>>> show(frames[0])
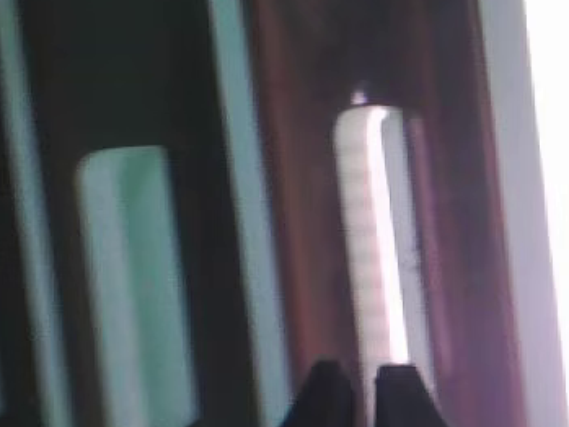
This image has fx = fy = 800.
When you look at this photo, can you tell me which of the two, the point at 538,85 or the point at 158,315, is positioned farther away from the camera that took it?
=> Looking at the point at 538,85 and the point at 158,315, the one further back is the point at 158,315.
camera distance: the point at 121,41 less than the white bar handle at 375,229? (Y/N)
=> N
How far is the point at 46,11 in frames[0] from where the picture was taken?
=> Measured from the camera, the point at 46,11 in frames[0] is 12.4 inches away.
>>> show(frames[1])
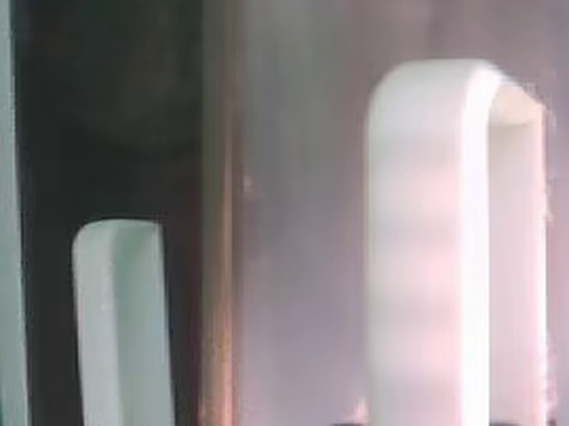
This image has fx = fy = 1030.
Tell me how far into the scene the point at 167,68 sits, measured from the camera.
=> The estimated depth of the point at 167,68 from the camera is 14.1 inches.
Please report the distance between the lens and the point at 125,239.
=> The z-distance from the camera to the point at 125,239 is 13.3 inches.
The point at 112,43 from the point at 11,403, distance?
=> Between the point at 112,43 and the point at 11,403, the distance is 5.0 inches.
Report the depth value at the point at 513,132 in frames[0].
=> By my estimate, the point at 513,132 in frames[0] is 9.4 inches from the camera.
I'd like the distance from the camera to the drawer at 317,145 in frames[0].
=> Measured from the camera, the drawer at 317,145 in frames[0] is 10.7 inches away.
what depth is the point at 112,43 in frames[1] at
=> From where the picture was taken, the point at 112,43 in frames[1] is about 14.5 inches away.
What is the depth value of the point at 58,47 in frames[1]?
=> The point at 58,47 in frames[1] sits 14.9 inches from the camera.
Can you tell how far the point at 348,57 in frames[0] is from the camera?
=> The point at 348,57 in frames[0] sits 10.5 inches from the camera.
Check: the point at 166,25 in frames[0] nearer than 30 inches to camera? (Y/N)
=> Y
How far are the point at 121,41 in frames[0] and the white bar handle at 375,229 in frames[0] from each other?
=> Measured point to point, the point at 121,41 in frames[0] and the white bar handle at 375,229 in frames[0] are 5.0 inches apart.
